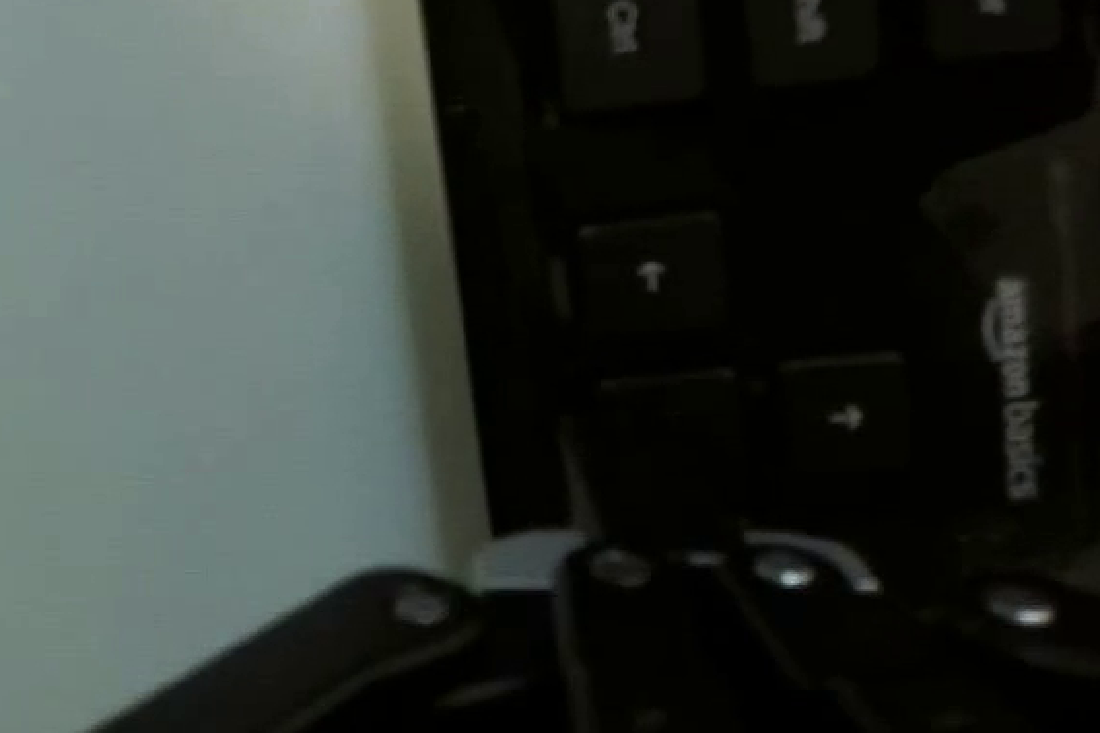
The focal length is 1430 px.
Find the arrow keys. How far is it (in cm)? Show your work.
Pixel: (846, 417)
Endpoints: (841, 356), (852, 476)
Apparent size = sqrt((852 - 841)^2 + (476 - 356)^2) = 121 px
Actual size ≈ 1.4 cm
Distance = focal length * actual size / apparent size = 1430 * 1.4 / 121 = 16.5 cm
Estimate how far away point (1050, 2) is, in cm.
15.3
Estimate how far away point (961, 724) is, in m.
0.098
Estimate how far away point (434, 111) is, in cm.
17.4
